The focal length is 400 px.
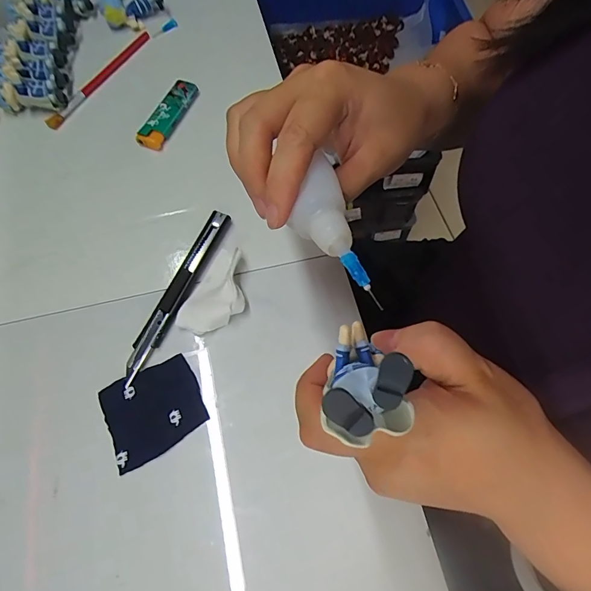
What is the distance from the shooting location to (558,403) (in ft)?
0.563

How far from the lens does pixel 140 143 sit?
35.3 centimetres

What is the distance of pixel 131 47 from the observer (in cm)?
39.9

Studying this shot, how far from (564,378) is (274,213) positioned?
144 mm

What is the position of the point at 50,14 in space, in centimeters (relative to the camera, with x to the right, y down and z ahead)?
(-23.9, -27.5, 38.9)

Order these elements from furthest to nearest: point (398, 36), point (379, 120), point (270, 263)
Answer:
point (398, 36) → point (270, 263) → point (379, 120)

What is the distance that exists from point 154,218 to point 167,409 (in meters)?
0.157

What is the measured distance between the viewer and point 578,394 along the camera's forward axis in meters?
0.163

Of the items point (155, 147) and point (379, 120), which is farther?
point (155, 147)

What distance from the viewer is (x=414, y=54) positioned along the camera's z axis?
102.0 cm

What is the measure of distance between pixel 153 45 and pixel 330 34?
78.2 cm

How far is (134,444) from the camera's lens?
0.255 m

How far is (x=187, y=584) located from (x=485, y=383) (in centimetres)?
28.5

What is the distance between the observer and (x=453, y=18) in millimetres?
904

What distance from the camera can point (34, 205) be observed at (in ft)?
1.038

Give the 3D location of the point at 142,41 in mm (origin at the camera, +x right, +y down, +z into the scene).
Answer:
(-158, -261, 409)

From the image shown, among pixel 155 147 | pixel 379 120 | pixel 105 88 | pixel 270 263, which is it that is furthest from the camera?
pixel 105 88

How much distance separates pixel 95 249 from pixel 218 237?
10.3 centimetres

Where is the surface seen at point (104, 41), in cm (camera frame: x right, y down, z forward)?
(-20.0, -26.5, 41.6)

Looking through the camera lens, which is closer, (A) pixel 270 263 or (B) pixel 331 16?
(A) pixel 270 263

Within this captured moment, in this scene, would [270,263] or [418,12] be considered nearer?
[270,263]

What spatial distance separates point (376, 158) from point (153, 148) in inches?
9.16

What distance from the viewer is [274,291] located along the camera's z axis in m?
0.300
